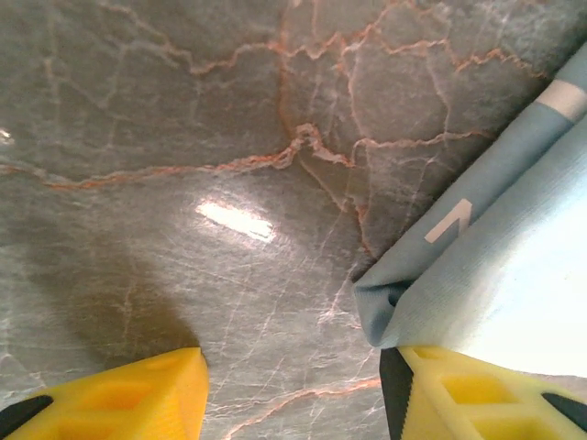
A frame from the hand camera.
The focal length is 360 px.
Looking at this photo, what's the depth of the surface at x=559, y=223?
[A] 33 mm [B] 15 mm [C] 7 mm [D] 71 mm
D
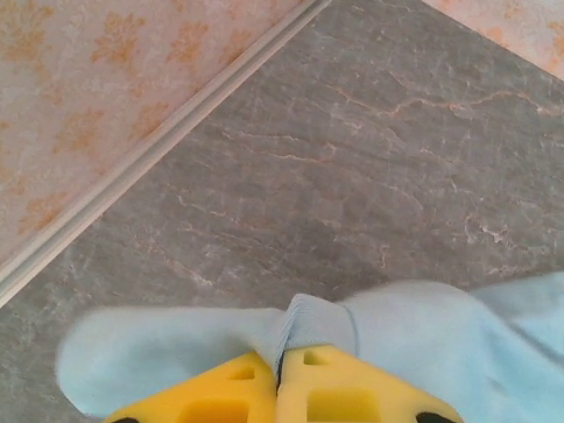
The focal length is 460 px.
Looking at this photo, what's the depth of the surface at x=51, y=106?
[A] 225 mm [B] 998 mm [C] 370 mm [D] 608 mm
C
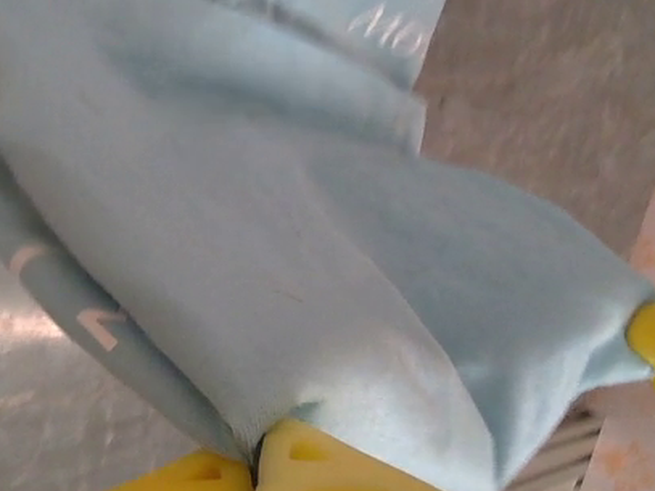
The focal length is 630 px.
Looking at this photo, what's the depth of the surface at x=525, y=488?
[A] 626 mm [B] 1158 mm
A
